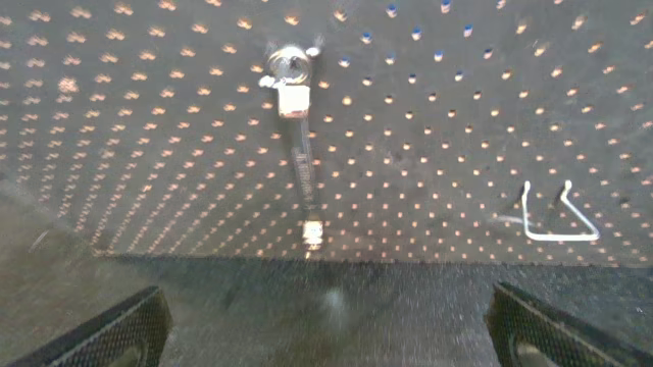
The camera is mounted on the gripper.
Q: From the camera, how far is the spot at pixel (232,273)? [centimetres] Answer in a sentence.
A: In this image, the depth of the spot at pixel (232,273) is roughly 36.0 cm.
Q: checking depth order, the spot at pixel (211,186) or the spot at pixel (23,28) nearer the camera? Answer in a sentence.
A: Weighing the spot at pixel (211,186) against the spot at pixel (23,28) for camera distance, the nearer is the spot at pixel (23,28).
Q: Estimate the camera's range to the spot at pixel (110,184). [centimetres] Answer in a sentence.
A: Relative to the camera, the spot at pixel (110,184) sits at a depth of 29.2 cm.
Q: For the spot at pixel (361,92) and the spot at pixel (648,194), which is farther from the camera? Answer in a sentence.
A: Of the two, the spot at pixel (361,92) and the spot at pixel (648,194), the farther is the spot at pixel (648,194).
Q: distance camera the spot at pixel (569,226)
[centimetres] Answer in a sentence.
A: The scene depth at the spot at pixel (569,226) is 27.6 cm.
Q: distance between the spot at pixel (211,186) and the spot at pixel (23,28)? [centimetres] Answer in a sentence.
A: Measured point to point, the spot at pixel (211,186) and the spot at pixel (23,28) are 15.2 cm apart.
